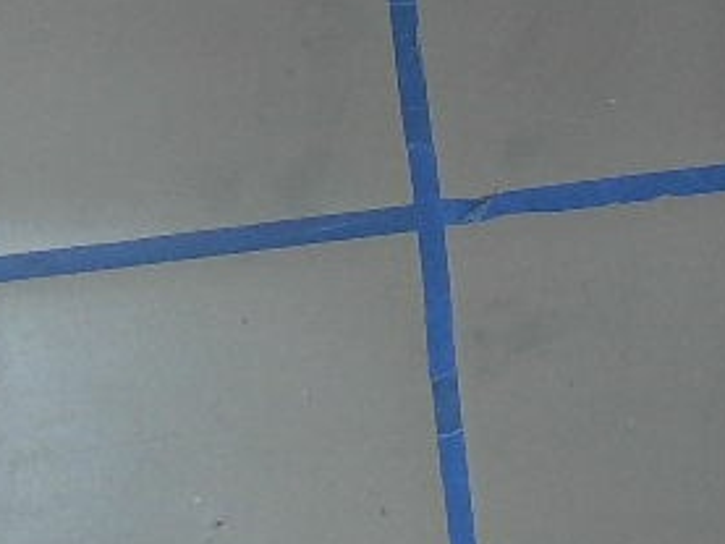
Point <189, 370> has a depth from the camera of 46.0 cm.
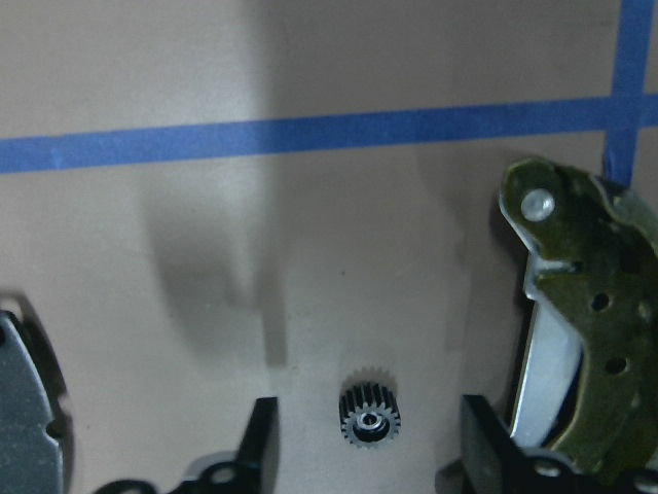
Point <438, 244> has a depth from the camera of 15.7 cm.
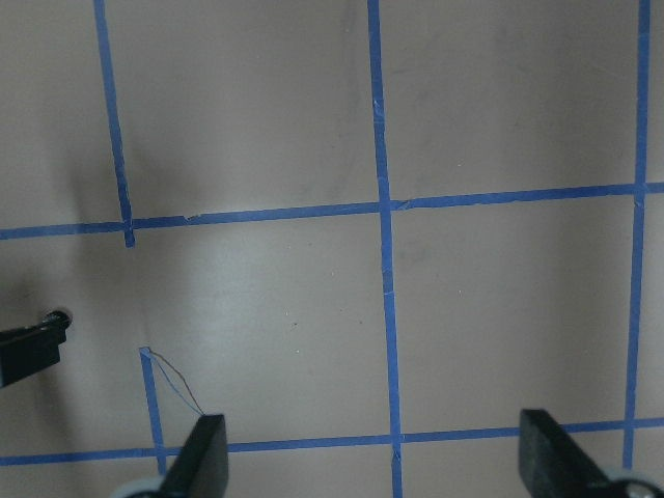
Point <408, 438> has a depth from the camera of 49.7 cm.
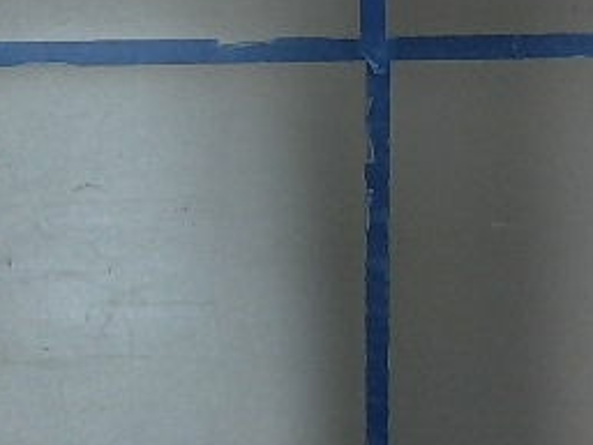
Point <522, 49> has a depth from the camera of 42.6 cm.
